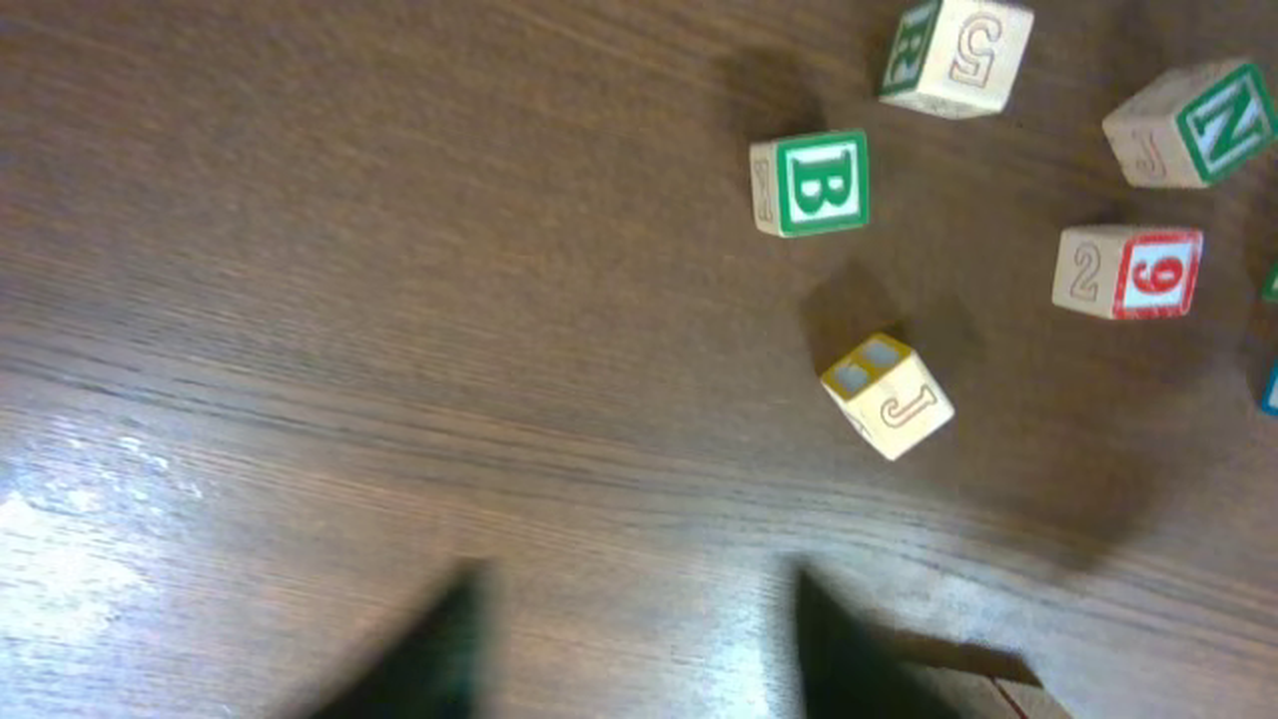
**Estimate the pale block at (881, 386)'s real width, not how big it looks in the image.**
3.2 centimeters

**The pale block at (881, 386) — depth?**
22.8 centimeters

